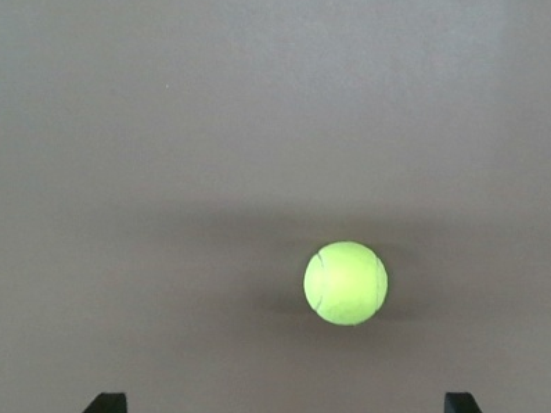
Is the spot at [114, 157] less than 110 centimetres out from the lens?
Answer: Yes
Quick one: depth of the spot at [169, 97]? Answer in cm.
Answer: The estimated depth of the spot at [169, 97] from the camera is 45.1 centimetres.
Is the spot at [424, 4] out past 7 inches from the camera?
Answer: Yes
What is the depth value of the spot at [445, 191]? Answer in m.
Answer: The camera is separated from the spot at [445, 191] by 0.435 metres.
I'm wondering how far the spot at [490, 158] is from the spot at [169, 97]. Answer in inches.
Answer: A string stretched from the spot at [169, 97] to the spot at [490, 158] would measure 10.6 inches.
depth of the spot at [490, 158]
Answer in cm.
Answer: Relative to the camera, the spot at [490, 158] sits at a depth of 42.6 centimetres.
